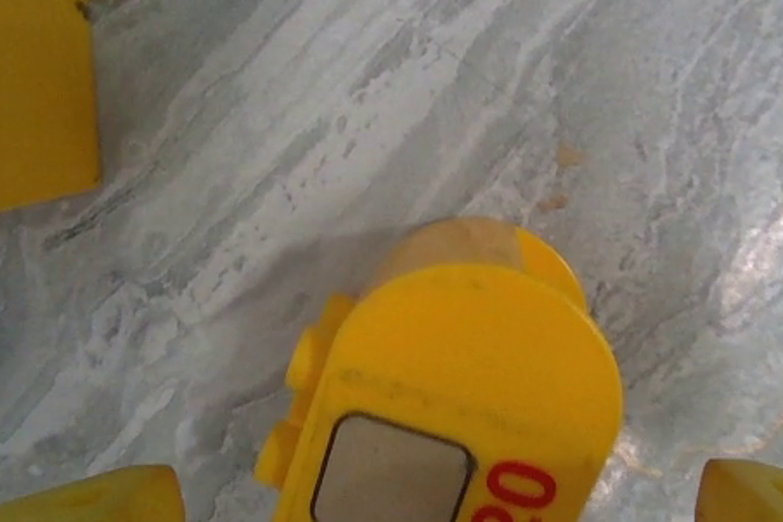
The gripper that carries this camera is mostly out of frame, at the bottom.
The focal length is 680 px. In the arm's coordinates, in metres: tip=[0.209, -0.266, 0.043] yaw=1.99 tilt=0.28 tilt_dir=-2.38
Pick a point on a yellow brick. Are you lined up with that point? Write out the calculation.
Yellow brick: at (444, 420)
Spot straight below the gripper: (435, 501)
Error right in the image: about 0.002 m
Error up in the image: about 0.014 m
Image right, in the arm's axes = (cos(yaw), sin(yaw)) = (cos(1.99), sin(1.99)) = (-0.407, 0.913)
Image up, in the arm's axes = (-sin(yaw), cos(yaw)) = (-0.913, -0.407)
Move = error right * image right + error up * image up = 0.002 * (-0.407, 0.913) + 0.014 * (-0.913, -0.407) = (-0.014, -0.004) m
Target = tip + move = (0.209, -0.266) + (-0.014, -0.004) = (0.195, -0.270) m
Distance to move = sqrt((-0.014)^2 + (-0.004)^2) = 0.015 m
Lined up (within 0.02 m)? 0.015 < 0.02, so yes
